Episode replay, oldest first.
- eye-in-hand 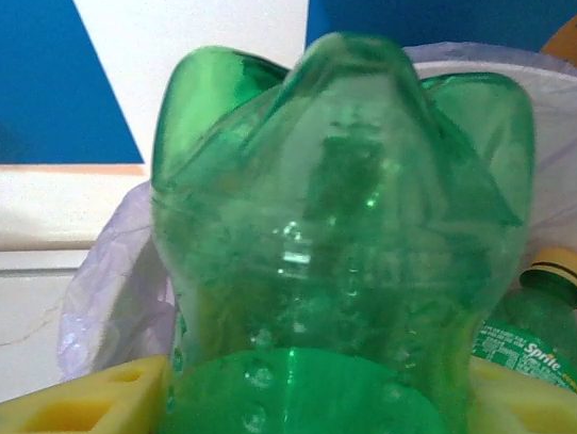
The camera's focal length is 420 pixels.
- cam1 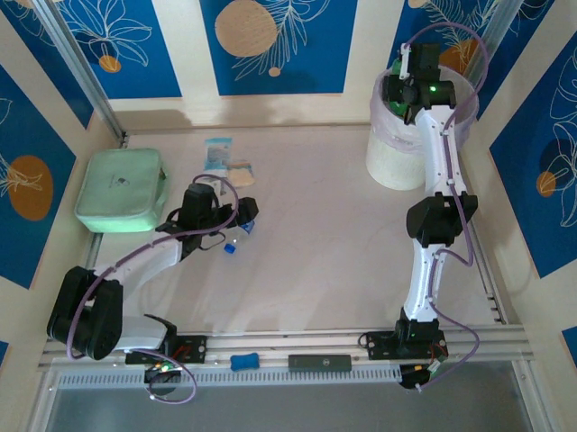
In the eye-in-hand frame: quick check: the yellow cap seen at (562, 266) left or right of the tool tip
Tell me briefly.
Right, judging by the image.
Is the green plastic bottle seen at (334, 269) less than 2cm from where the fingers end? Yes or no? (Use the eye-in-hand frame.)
No
